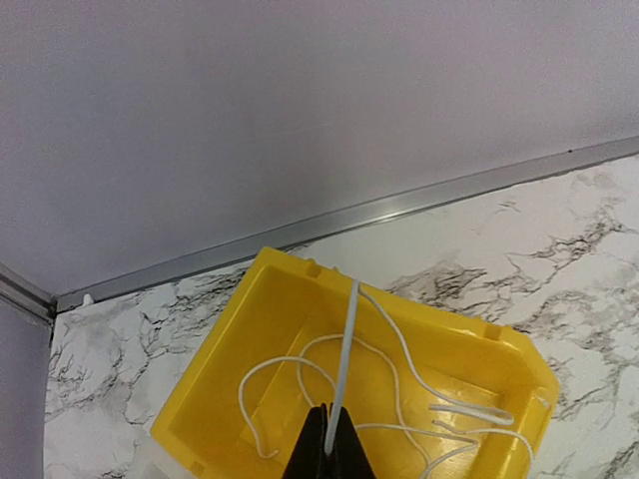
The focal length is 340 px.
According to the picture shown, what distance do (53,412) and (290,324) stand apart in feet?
0.938

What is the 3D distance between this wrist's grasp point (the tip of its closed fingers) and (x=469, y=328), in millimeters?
75

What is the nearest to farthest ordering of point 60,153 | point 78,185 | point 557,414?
point 557,414, point 60,153, point 78,185

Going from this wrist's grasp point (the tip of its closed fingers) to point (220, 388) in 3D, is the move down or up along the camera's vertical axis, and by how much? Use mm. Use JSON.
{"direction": "down", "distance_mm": 23}

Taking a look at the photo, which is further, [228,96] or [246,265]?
[246,265]

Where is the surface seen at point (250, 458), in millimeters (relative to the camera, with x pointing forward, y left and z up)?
(178, 47, -132)

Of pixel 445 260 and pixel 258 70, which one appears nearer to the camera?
pixel 258 70

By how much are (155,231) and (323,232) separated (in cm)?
15.1

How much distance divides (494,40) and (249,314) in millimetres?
228

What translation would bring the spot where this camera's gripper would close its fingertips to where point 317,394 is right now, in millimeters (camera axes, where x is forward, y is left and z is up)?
(109, 7, -42)

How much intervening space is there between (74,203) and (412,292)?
279 millimetres

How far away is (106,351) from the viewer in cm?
26.2

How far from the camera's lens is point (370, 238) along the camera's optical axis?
0.262 meters

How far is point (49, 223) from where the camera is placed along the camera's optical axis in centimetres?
23.6

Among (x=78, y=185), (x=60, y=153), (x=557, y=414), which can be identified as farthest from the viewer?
(x=78, y=185)

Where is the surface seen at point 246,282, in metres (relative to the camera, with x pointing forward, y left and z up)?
(0.170, 0.041, -0.019)

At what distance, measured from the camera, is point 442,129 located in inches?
9.25

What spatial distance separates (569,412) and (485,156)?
0.214 metres

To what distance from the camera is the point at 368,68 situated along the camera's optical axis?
187 millimetres

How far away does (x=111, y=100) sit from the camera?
167mm

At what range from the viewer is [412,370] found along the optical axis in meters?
0.194

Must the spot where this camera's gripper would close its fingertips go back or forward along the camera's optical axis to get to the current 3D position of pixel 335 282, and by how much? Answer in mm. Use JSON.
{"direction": "forward", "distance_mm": 67}

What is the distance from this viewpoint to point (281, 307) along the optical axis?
0.631 ft

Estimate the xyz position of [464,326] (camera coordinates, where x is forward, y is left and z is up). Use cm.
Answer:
(13.4, -6.0, -3.5)

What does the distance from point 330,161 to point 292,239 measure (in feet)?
0.252

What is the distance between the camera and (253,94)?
0.621 feet

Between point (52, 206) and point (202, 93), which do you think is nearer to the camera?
point (202, 93)
